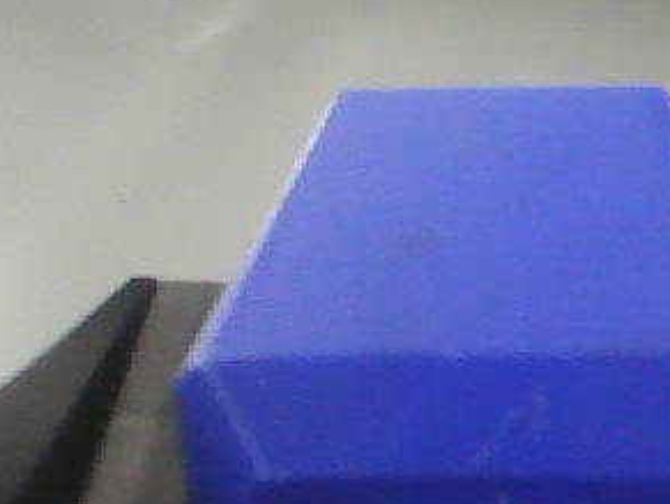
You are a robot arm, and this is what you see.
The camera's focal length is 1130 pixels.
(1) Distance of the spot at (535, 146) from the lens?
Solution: 11.4 centimeters
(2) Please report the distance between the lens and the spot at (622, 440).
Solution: 7.8 centimeters
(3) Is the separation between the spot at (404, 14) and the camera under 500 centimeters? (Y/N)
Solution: Y
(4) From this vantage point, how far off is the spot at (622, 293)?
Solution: 8.7 centimeters
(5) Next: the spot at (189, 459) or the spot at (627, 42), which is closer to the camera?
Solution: the spot at (189, 459)
